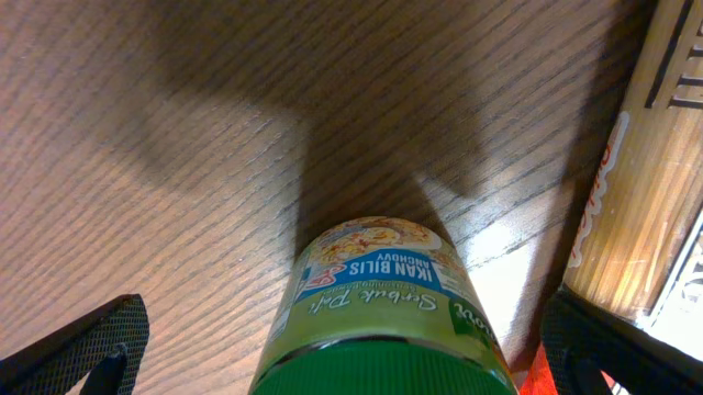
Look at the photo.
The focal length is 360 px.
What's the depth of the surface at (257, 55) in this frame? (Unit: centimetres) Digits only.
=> 11.2
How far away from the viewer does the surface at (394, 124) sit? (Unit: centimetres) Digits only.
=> 11.7
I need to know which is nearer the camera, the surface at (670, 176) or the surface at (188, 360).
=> surface at (670, 176)
